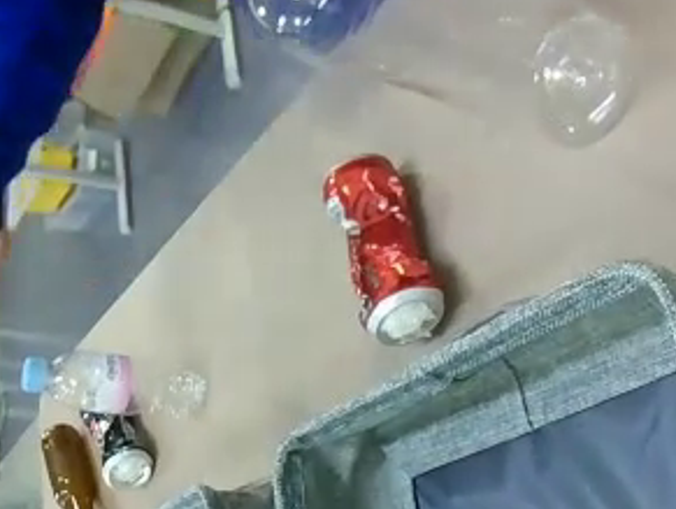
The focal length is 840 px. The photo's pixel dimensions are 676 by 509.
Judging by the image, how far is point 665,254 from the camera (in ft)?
1.31

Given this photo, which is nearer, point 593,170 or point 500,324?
point 500,324

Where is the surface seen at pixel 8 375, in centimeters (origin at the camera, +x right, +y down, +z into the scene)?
(-184.3, 64.2, 441.3)

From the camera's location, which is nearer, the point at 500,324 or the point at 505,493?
the point at 500,324

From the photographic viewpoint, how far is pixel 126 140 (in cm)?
328.3

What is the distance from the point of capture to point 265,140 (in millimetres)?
754

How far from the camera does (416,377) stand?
1.393 ft

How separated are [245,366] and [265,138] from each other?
205 millimetres

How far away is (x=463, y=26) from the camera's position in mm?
364

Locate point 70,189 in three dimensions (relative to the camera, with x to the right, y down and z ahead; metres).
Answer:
(-1.078, -0.285, 3.306)

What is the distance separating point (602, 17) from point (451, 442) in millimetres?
258

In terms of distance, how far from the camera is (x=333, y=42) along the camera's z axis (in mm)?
344

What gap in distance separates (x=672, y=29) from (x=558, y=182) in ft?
0.36

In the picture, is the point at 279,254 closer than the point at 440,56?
No

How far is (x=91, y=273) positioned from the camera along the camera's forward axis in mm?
3391

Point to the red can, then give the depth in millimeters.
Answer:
(386, 245), 531 millimeters

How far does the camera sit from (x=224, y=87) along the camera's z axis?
260.9 centimetres

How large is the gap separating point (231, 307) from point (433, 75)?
1.424 feet
